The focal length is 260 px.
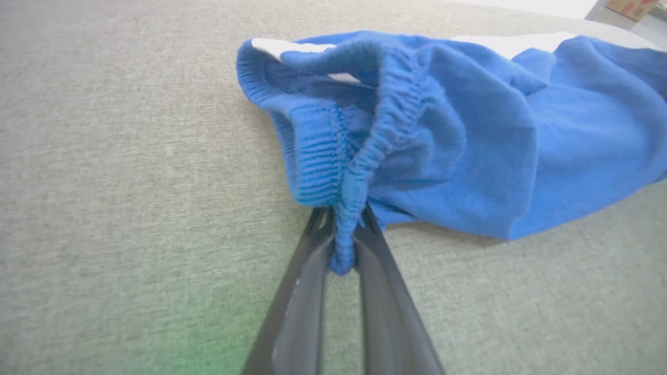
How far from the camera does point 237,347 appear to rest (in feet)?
0.293

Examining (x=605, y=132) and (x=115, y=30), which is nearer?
(x=605, y=132)

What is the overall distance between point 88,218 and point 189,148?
5.0 cm

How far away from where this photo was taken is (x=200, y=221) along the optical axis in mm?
109

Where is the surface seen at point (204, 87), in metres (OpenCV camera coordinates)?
(-0.075, -0.053, 0.150)

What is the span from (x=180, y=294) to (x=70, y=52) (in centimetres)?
17.7

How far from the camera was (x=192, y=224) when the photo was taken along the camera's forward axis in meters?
0.108

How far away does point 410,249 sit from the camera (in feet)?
0.383

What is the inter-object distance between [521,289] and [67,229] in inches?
7.92

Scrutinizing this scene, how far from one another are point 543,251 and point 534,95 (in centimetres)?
9.9

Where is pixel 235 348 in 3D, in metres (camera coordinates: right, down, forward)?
(-0.034, 0.061, 0.089)

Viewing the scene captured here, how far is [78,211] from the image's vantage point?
0.104m

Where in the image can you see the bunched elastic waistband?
(375,130)

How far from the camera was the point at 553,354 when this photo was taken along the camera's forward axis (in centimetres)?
10.5

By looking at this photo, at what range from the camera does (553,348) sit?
106mm

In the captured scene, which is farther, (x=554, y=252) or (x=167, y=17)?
(x=167, y=17)

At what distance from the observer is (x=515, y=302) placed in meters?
0.113

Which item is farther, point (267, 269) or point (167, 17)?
point (167, 17)
